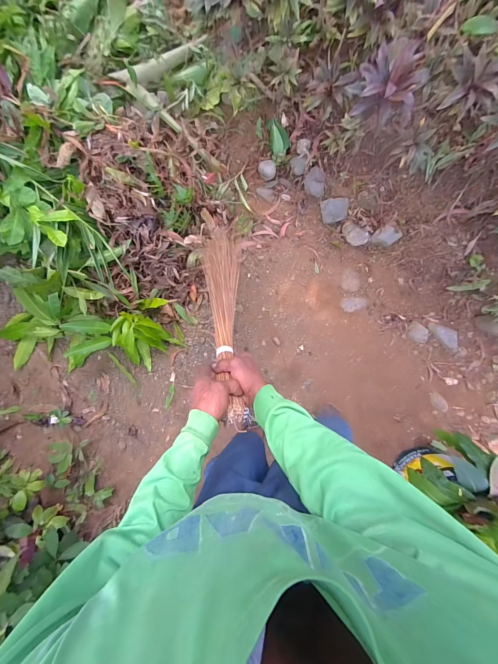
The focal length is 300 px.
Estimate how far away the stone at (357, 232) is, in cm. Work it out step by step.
Endpoints: (342, 234), (369, 234)
Real size ≈ 10.7 cm
Apparent size = 369 - 342 = 27 px
Distance from the camera = focal length * real size / apparent size = 300 * 10.7 / 27 = 118.9 cm
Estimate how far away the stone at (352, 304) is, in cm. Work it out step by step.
Endpoints: (340, 305), (367, 304)
Real size ≈ 10.8 cm
Apparent size = sqrt((367 - 340)^2 + (305 - 304)^2) = 27 px
Distance from the camera = focal length * real size / apparent size = 300 * 10.8 / 27 = 120.0 cm
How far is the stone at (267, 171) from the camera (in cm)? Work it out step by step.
Endpoints: (267, 159), (267, 181)
Real size ≈ 8.4 cm
Apparent size = 181 - 159 = 22 px
Distance from the camera = focal length * real size / apparent size = 300 * 8.4 / 22 = 114.5 cm
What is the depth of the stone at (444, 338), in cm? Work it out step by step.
Endpoints: (428, 324), (458, 344)
Real size ≈ 14.2 cm
Apparent size = sqrt((458 - 428)^2 + (344 - 324)^2) = 36 px
Distance from the camera = focal length * real size / apparent size = 300 * 14.2 / 36 = 118.3 cm
